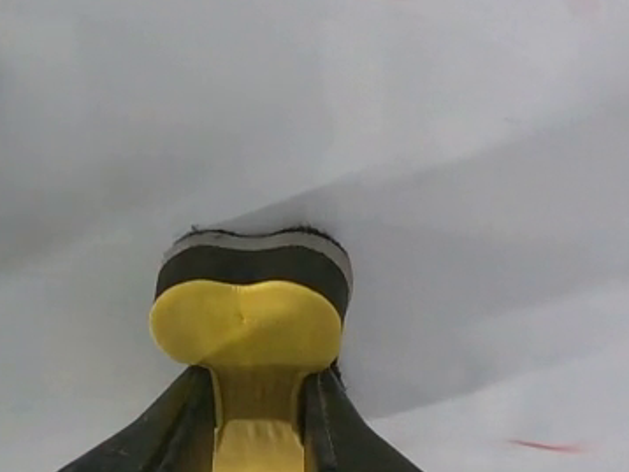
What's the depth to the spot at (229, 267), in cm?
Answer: approx. 12.2 cm
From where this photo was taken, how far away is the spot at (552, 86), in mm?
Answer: approx. 122 mm
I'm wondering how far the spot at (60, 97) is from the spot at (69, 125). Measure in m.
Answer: approx. 0.005 m
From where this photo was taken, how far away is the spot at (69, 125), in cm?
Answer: approx. 11.9 cm
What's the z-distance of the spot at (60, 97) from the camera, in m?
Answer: approx. 0.116 m
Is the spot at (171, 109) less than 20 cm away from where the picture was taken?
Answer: yes
